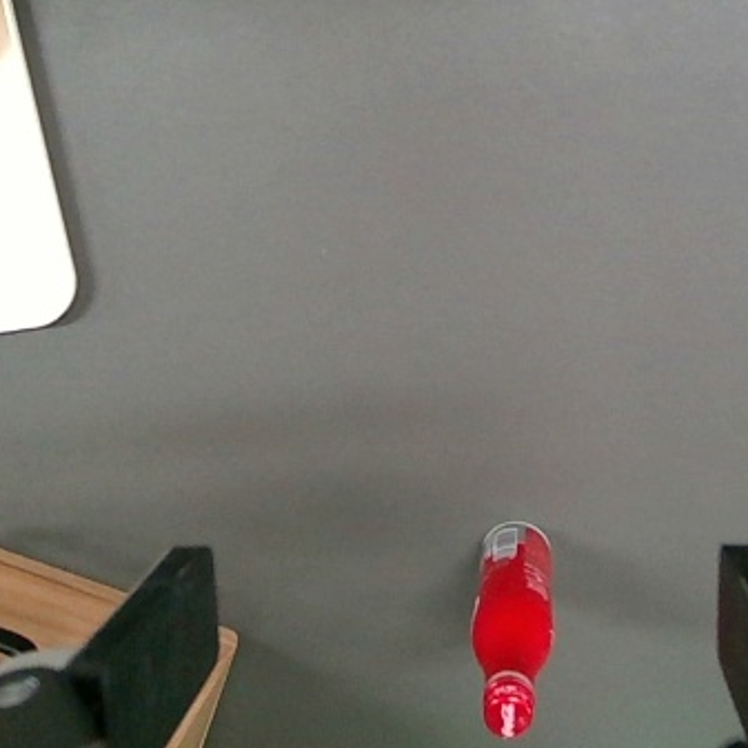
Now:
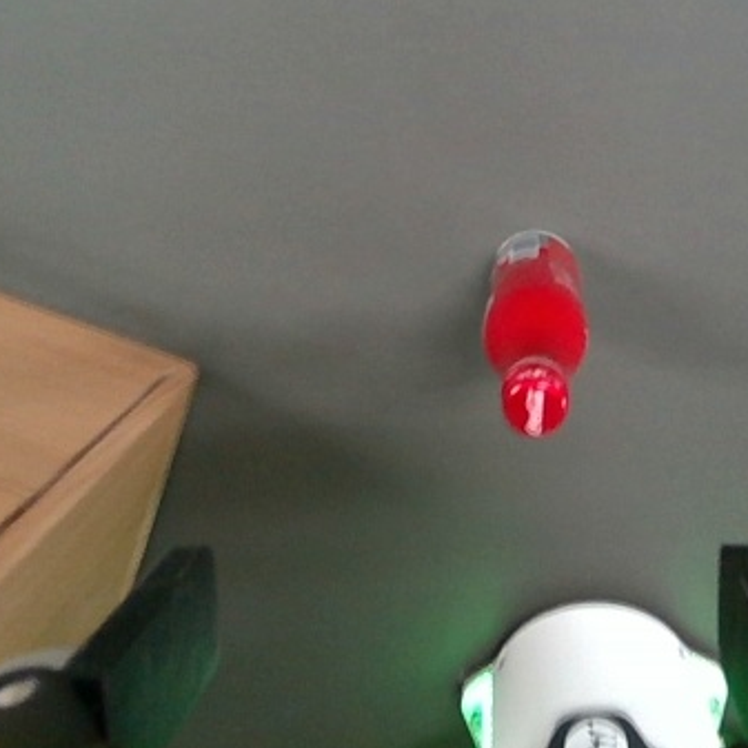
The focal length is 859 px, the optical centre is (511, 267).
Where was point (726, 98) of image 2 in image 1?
[663, 419]
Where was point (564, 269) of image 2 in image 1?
[537, 568]
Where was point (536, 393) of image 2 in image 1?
[508, 707]
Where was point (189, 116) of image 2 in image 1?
[238, 438]
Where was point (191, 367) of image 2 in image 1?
[233, 636]
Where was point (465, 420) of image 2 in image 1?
[459, 677]
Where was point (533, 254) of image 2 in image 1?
[512, 552]
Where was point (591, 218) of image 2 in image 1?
[559, 512]
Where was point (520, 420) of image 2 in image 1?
[496, 726]
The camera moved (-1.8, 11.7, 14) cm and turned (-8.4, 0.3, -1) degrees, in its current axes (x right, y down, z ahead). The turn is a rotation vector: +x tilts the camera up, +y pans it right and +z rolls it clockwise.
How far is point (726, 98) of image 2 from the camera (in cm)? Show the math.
In image 1: (663, 419)
Lens distortion: small
With the camera's turn undone = (663, 419) rotated by (8.4, -0.3, 1) degrees = (655, 294)
Disparity in y = 294 - 98 = 196 px
Pixels from centre = 294 - 267 = 27 px
Depth = (focal length * move down - pixels from centre * move ahead) / disparity = (859 * 11.7 - 27 * 14) / 196 = (10050.3 - 378) / 196 = 9672.3 / 196 = 49.3 cm
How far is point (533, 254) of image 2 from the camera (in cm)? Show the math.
In image 1: (512, 552)
Lens distortion: small
With the camera's turn undone = (512, 552) rotated by (8.4, -0.3, 1) degrees = (504, 418)
Disparity in y = 418 - 254 = 164 px
Pixels from centre = 418 - 267 = 151 px
Depth = (focal length * move down - pixels from centre * move ahead) / disparity = (859 * 11.7 - 151 * 14) / 164 = (10050.3 - 2114) / 164 = 7936.3 / 164 = 48.4 cm
